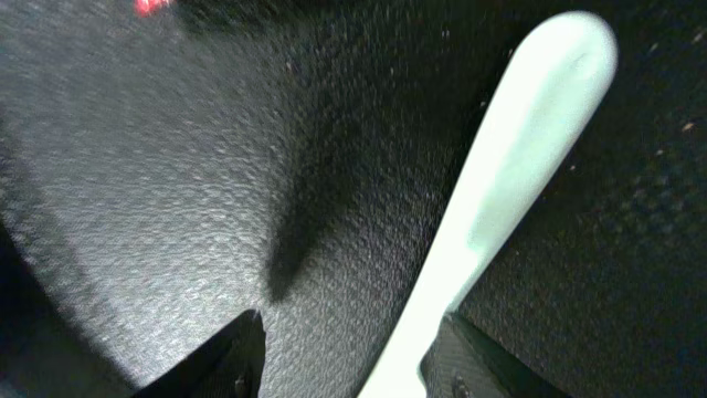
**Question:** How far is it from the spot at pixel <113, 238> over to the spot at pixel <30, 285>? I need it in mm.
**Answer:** 33 mm

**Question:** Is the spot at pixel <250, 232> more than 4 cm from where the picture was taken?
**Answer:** yes

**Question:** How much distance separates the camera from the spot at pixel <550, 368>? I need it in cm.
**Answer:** 11.8 cm

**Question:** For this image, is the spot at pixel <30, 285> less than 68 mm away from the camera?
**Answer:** no

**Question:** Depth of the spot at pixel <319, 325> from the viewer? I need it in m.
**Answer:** 0.110 m

